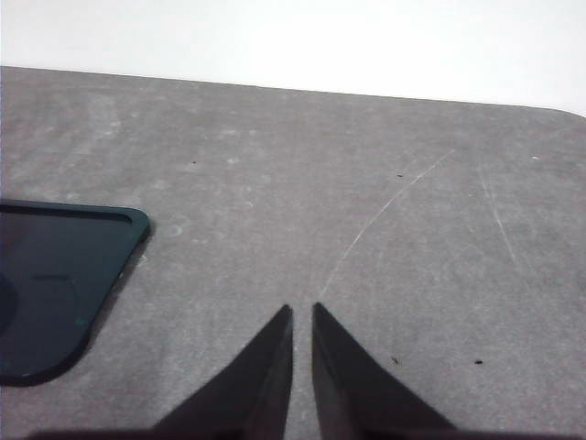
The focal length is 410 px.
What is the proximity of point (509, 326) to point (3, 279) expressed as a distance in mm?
342

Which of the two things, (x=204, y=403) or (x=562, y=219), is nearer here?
(x=204, y=403)

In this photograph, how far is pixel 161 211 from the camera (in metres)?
0.362

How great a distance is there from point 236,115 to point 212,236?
0.920 ft

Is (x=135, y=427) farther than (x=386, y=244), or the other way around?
(x=386, y=244)

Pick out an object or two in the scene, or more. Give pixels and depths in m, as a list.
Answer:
- black tray (64, 275): 0.282 m

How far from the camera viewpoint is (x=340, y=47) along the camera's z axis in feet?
2.161

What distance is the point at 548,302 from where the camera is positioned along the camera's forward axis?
309 mm

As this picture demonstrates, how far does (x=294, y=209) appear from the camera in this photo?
0.385 m

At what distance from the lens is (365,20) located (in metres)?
0.639

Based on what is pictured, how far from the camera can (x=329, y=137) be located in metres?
0.535

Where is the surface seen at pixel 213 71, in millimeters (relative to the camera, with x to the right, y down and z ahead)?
(-141, -240, 674)

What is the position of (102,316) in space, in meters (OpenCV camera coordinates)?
(-0.124, 0.061, 0.260)

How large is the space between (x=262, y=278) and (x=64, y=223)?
0.543 feet

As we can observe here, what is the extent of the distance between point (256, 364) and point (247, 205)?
303 millimetres

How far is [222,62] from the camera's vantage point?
2.188ft

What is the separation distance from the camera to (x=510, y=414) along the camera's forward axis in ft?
0.754

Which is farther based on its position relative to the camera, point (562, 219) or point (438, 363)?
point (562, 219)
